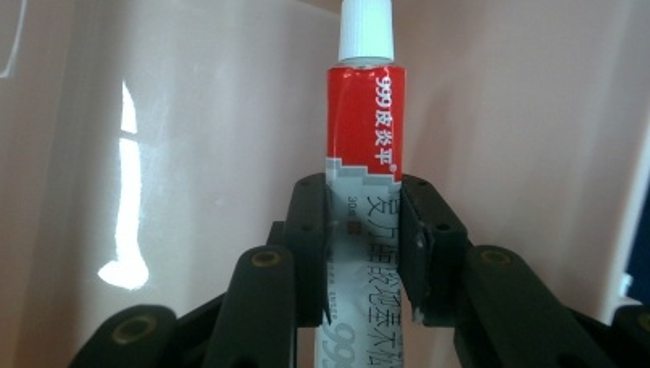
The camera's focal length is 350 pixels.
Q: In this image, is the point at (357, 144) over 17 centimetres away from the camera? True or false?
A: False.
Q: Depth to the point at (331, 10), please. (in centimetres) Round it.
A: Roughly 17 centimetres.
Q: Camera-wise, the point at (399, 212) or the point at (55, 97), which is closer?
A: The point at (399, 212).
